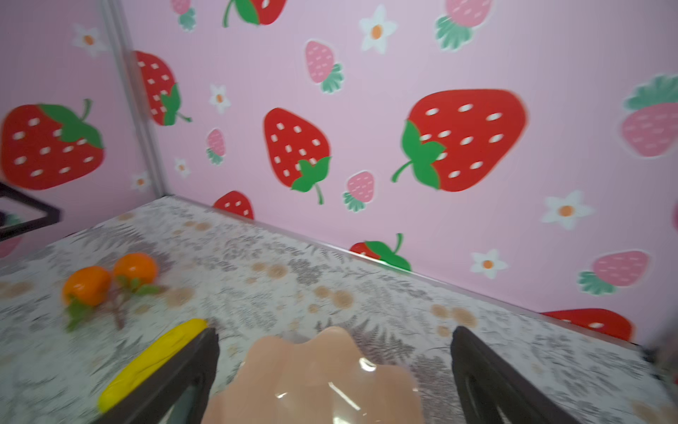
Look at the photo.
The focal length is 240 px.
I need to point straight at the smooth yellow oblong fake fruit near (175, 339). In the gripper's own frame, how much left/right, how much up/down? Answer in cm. Left: 20.6 cm, down: 19.8 cm.
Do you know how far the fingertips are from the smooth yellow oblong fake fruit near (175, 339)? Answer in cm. ~32.0 cm.
